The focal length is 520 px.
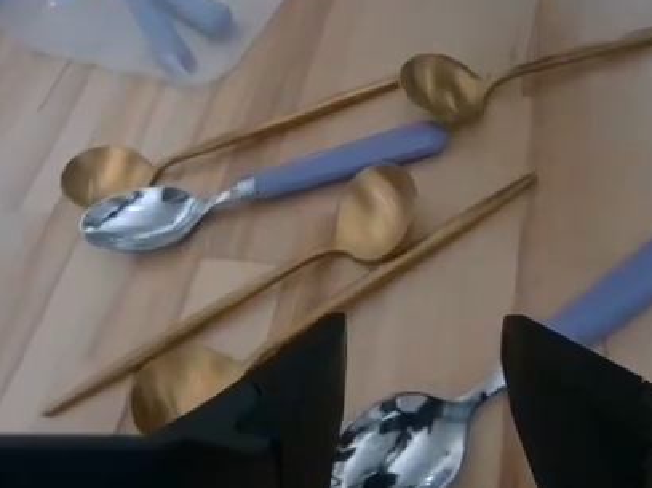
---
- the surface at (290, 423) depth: 2.5 inches.
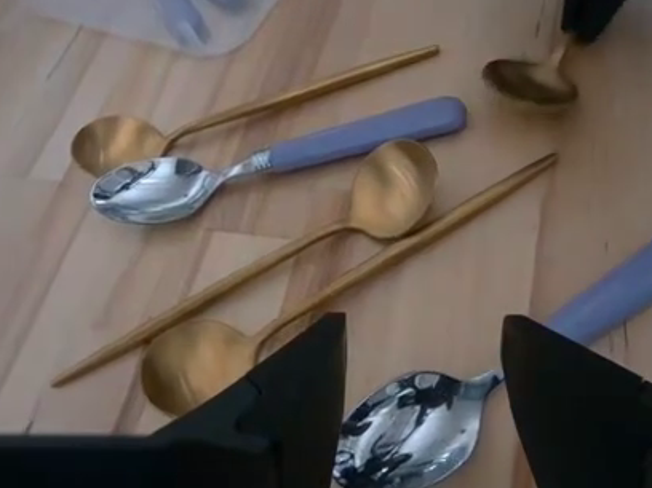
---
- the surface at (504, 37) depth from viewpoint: 9.3 inches.
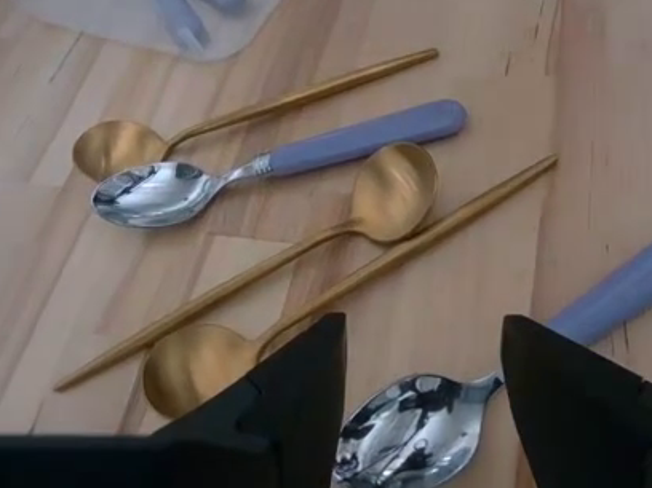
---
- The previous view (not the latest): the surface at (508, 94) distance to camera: 8.4 inches.
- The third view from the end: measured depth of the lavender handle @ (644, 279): 6.7 inches.
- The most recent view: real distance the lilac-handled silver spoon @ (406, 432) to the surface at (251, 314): 3.2 inches.
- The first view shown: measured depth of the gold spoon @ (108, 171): 10.2 inches.
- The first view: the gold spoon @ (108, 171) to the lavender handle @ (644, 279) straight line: 9.3 inches.
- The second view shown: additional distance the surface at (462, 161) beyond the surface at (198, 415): 5.8 inches.
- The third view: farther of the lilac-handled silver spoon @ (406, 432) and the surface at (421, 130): The surface at (421, 130).
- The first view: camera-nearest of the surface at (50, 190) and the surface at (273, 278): The surface at (273, 278).
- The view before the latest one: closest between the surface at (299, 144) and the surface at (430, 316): The surface at (430, 316).
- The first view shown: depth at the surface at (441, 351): 7.3 inches.
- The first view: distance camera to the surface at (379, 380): 7.4 inches.
